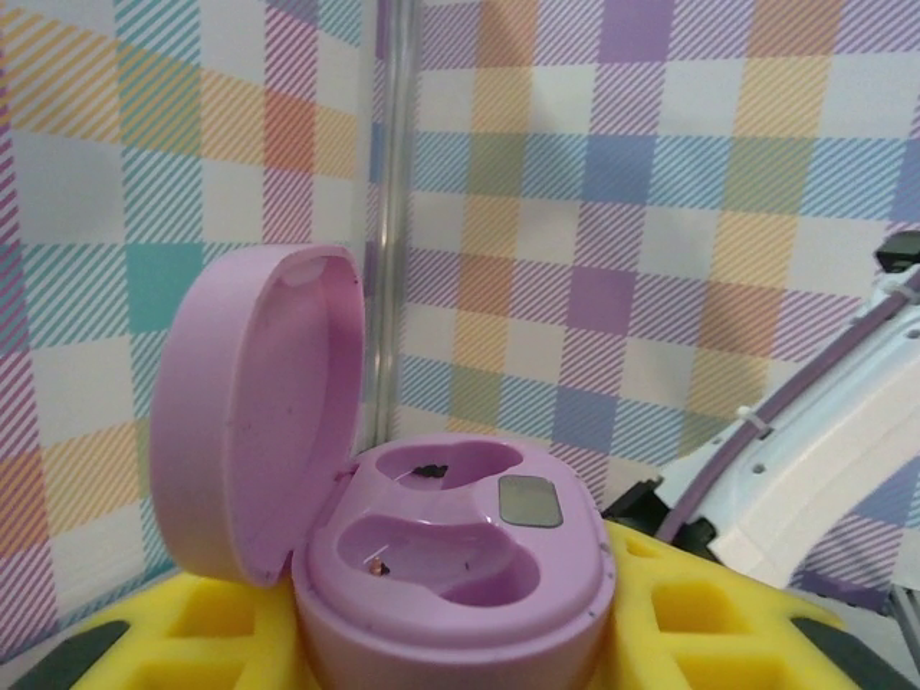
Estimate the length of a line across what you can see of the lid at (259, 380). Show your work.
True span ~ 3.7 cm
Endpoints: (226, 577), (282, 246)
Apparent span = sqrt((282 - 226)**2 + (577 - 246)**2) = 336 px
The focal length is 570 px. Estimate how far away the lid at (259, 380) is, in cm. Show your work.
Depth = focal length * true span / apparent span = 570 * 3.7 / 336 = 6.3 cm
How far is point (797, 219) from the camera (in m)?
0.67
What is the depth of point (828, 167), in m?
0.65
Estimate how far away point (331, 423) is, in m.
0.09
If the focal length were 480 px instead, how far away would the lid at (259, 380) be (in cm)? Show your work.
Depth = focal length * true span / apparent span = 480 * 3.7 / 336 = 5.3 cm
